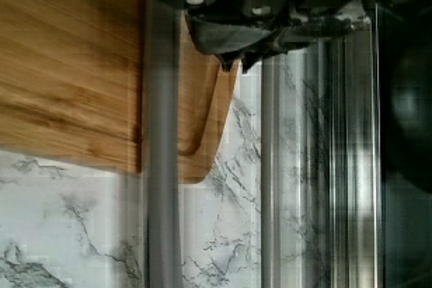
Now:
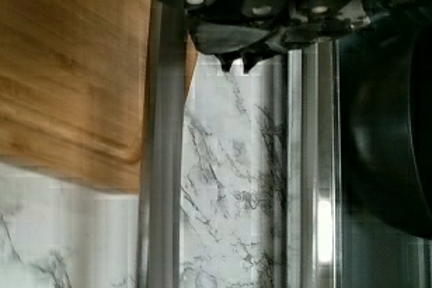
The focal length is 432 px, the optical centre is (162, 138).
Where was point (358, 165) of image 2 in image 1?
[397, 136]
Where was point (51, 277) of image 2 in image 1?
[123, 265]
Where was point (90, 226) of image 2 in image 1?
hidden
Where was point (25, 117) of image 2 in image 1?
[97, 122]
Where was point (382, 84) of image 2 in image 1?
[423, 57]
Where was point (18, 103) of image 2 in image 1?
[91, 109]
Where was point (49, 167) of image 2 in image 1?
[121, 168]
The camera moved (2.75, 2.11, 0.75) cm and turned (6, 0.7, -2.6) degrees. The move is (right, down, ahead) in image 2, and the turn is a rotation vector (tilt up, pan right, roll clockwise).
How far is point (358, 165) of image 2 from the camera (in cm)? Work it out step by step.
In image 1: (397, 136)
Lens distortion: small
Without the rotation = (397, 136) rotated by (-6, -0.7, 2.6) degrees = (390, 192)
Shift in x = 390 - 358 = 32 px
Pixels from centre = 390 - 162 = 228 px
Depth = (focal length · move right - pixels from centre · move ahead) / shift = (432 · 2.75 - 228 · 0.75) / 32 = (1188 - 171) / 32 = 1017 / 32 = 31.8 cm
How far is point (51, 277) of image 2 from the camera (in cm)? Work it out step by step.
In image 1: (123, 265)
Lens distortion: small
Without the rotation = (123, 265) rotated by (-6, -0.7, 2.6) degrees = (109, 314)
Shift in x = 109 - 51 = 58 px
Pixels from centre = 109 - 162 = -53 px
Depth = (focal length · move right - pixels from centre · move ahead) / shift = (432 · 2.75 - (-53) · 0.75) / 58 = (1188 - (-39.75)) / 58 = 1227.75 / 58 = 21.2 cm
